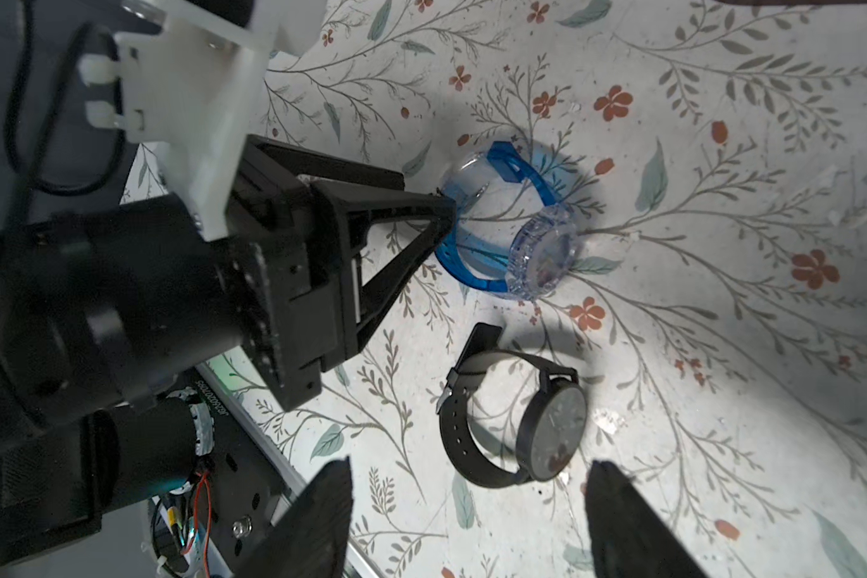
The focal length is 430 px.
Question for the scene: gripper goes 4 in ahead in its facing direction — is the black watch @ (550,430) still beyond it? Nope
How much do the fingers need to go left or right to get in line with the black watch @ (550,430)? 3.0 cm to the right.
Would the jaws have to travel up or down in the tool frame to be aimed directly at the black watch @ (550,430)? Down.
